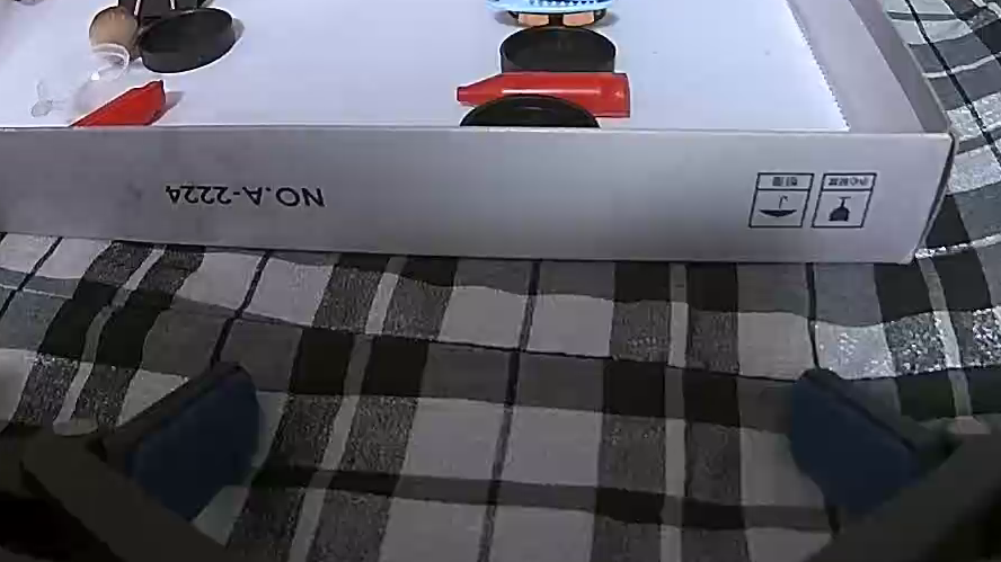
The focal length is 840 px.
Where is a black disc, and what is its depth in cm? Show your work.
Location: (549, 47)
Edge pixels: (501, 49), (614, 50)
Span in the image = √((614 - 501)² + (50 - 49)²) = 113 px
Actual span ≈ 3.3 cm
Depth = focal length × actual span / span in the image = 840 × 3.3 / 113 = 24.5 cm
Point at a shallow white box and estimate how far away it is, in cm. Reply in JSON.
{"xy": [818, 78], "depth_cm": 24.0}
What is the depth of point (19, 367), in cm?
15.2
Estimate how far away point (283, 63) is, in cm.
25.0
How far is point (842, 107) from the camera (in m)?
0.224
